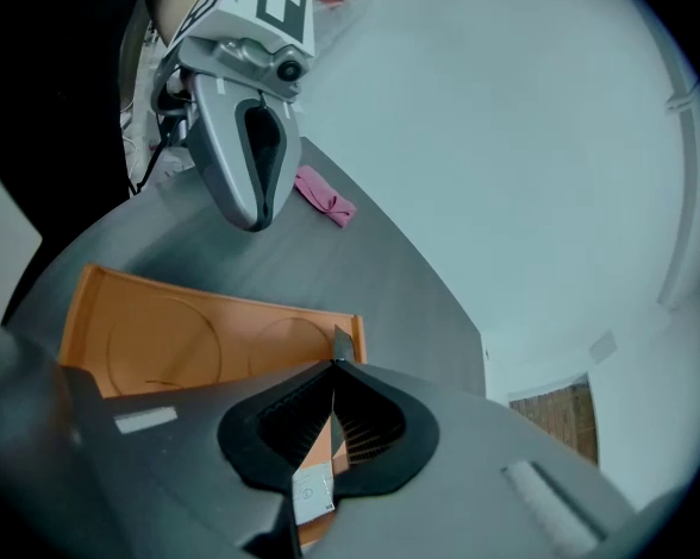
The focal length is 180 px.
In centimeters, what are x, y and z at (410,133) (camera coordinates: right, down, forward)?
(16.5, -38.7, 38.9)

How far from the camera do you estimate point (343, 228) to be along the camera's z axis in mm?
378

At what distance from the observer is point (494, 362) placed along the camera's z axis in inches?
33.99

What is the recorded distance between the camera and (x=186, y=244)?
0.164 meters

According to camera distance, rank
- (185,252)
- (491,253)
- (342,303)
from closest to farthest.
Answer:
(185,252), (342,303), (491,253)

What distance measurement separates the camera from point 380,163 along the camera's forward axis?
0.466m

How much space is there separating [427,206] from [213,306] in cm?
58.4

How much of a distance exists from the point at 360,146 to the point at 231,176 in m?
0.499

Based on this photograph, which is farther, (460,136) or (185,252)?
(460,136)

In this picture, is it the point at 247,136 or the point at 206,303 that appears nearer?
the point at 247,136

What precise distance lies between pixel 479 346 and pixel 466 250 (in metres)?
0.505

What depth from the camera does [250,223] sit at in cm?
9.3

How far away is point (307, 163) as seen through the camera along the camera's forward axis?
399 mm

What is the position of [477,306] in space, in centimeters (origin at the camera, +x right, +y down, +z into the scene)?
(57.6, 12.0, 71.5)

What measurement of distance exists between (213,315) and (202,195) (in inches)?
8.15

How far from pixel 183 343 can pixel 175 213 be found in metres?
0.188

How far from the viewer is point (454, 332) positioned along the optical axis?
1.869 feet

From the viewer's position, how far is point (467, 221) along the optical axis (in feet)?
1.649

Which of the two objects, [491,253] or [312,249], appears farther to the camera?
[491,253]

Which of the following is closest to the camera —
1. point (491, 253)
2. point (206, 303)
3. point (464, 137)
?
point (206, 303)

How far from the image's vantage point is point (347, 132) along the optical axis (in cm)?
42.7

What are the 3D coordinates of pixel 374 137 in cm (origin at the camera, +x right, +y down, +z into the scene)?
(7.3, -39.4, 41.9)

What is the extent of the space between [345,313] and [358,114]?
51.3cm
